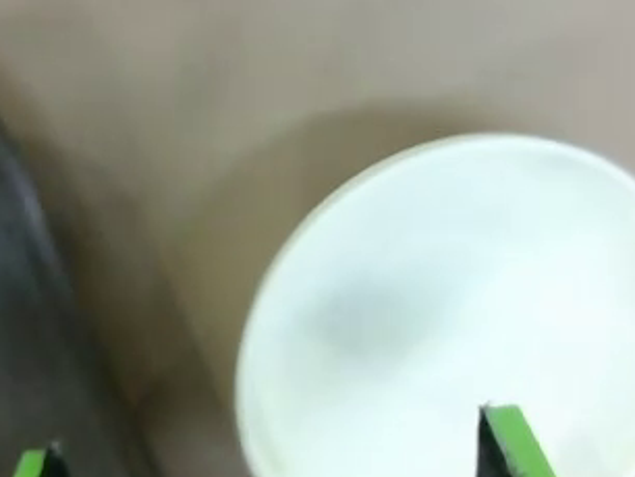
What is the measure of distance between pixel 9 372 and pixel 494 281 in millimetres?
141

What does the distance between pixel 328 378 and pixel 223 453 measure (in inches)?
1.77

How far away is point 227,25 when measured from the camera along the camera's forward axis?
0.19 m

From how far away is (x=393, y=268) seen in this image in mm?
206

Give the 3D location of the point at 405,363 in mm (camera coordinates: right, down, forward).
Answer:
(26, 37, 217)

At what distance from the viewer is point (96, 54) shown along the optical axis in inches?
7.14

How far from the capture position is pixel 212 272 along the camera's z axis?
0.21 m

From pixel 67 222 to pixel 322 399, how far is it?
0.09 metres

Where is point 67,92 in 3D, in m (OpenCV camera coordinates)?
(-0.064, -0.037, 0.183)

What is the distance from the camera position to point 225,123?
0.20 metres

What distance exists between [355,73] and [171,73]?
0.05 metres

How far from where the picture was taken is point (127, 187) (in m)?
0.19

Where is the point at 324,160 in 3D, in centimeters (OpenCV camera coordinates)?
(0.2, -2.1, 20.5)

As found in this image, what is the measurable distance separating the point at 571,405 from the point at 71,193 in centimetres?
15.9

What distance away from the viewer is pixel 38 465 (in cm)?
11.8

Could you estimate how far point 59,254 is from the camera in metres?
0.19

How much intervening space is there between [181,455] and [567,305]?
0.12m

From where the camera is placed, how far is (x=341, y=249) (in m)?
0.20
